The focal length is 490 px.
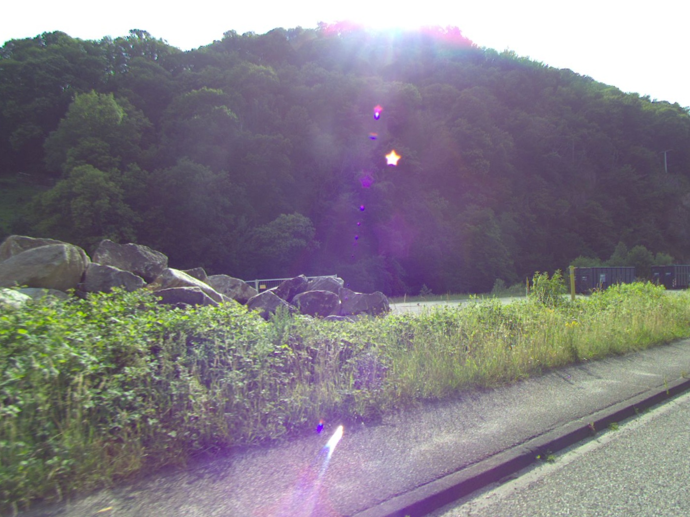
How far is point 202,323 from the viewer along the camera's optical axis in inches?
198

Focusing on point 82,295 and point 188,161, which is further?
point 188,161

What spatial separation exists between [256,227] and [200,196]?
11352 millimetres

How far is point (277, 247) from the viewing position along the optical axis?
7403 centimetres

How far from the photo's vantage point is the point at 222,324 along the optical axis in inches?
234

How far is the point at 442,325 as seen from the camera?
7.15 m

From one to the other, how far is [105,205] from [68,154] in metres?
18.8

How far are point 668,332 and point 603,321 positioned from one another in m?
2.10

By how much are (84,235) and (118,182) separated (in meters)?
8.57

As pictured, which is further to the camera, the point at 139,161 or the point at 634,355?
the point at 139,161

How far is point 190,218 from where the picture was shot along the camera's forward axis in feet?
235

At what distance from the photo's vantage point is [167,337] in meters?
4.83

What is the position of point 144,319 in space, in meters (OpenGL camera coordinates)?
(-2.15, -0.63, -5.23)

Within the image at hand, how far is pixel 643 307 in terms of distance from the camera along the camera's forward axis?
34.5ft

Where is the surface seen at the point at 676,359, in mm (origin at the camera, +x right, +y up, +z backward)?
(5056, -1492, -7380)

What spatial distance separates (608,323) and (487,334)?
12.4 ft

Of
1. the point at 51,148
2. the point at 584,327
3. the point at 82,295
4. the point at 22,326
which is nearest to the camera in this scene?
the point at 22,326

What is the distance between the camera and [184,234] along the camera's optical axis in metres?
69.1

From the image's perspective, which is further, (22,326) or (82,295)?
(82,295)

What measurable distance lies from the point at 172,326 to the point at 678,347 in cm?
856

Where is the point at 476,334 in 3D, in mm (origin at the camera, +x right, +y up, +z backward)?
(1863, -1042, -6866)

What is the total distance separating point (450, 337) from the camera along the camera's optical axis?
6857 millimetres

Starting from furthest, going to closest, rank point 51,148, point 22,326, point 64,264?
point 51,148 → point 64,264 → point 22,326
